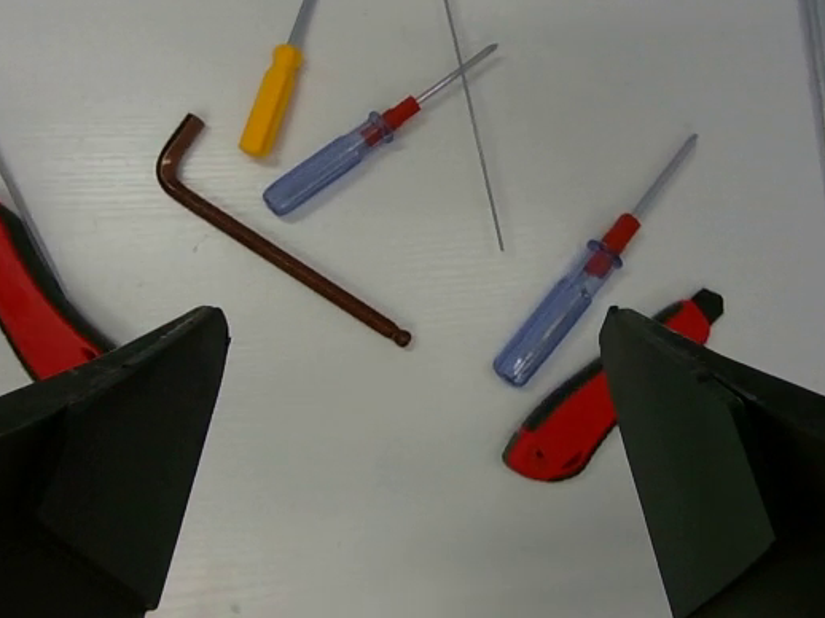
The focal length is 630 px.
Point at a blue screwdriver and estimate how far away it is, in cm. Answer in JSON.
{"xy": [304, 180], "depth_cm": 34.7}
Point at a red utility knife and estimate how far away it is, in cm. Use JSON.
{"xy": [50, 335], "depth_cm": 31.9}
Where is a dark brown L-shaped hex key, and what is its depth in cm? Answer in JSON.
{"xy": [190, 128], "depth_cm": 35.3}
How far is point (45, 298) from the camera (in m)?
0.324
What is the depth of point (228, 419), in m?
0.341
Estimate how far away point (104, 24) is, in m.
0.362
